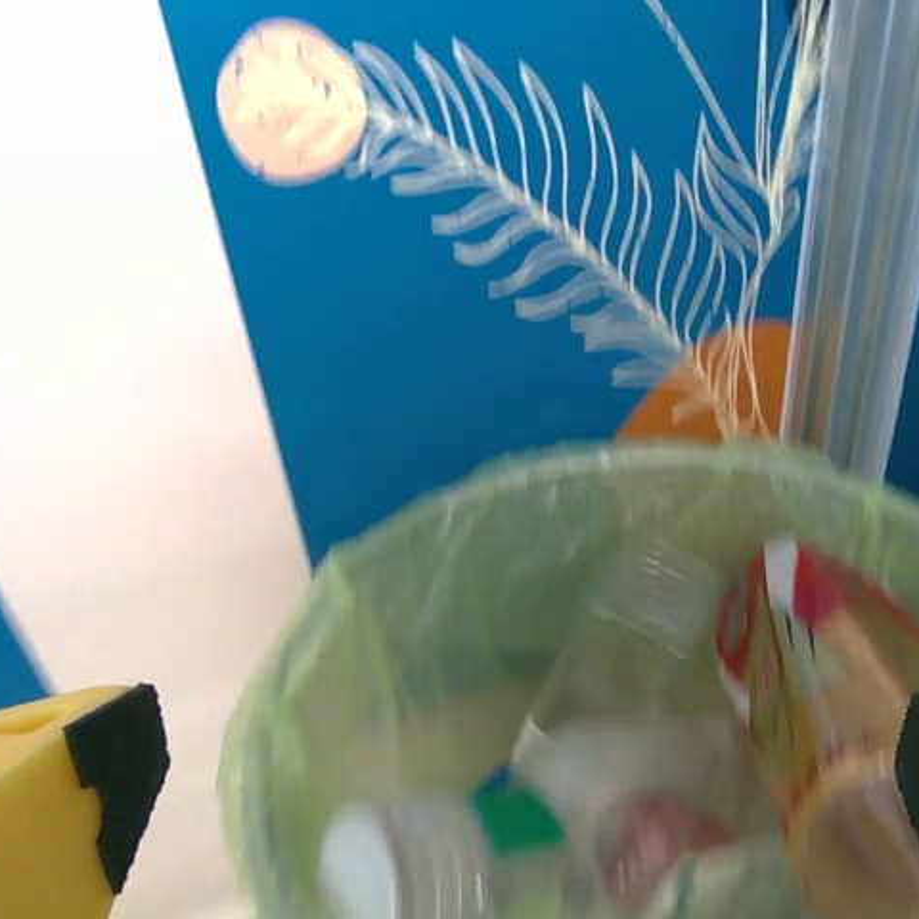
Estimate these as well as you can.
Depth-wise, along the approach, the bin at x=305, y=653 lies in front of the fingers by 0.120m.
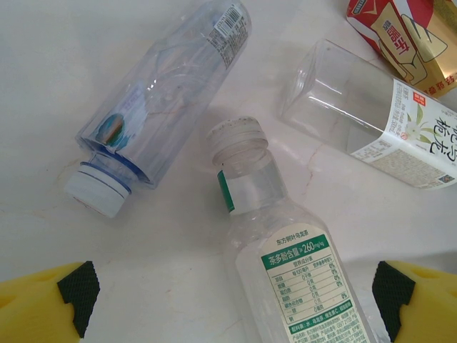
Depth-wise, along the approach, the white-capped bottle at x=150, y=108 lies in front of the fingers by 0.099m.
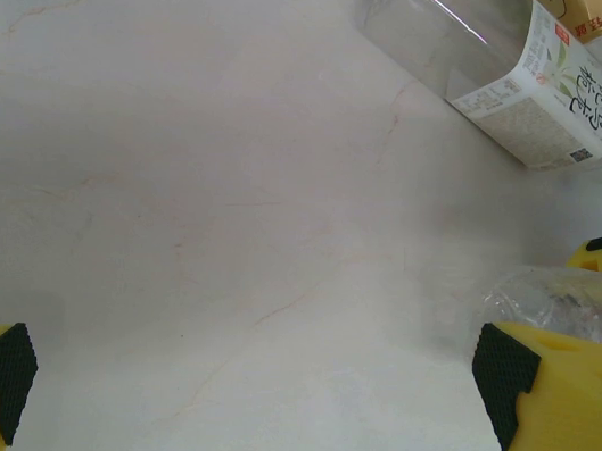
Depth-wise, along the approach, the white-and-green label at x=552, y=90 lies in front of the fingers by 0.165m.
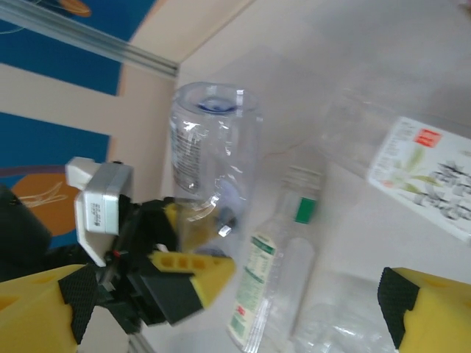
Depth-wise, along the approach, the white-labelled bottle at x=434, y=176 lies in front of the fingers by 0.105m.
